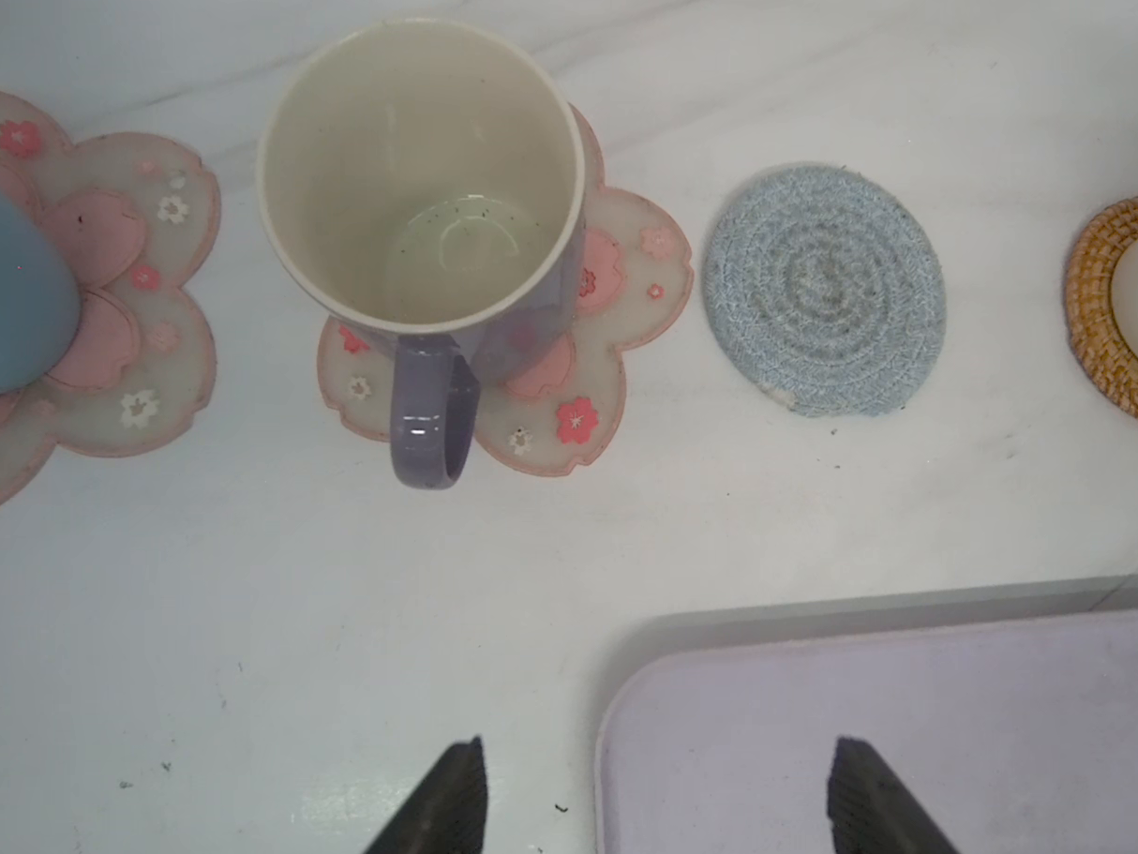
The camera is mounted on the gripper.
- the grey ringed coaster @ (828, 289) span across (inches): 4.3
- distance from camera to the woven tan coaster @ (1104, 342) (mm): 282
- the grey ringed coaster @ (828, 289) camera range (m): 0.271
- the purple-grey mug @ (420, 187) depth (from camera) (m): 0.243
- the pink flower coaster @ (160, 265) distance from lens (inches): 9.6
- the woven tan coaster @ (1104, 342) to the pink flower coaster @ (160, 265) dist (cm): 39.5
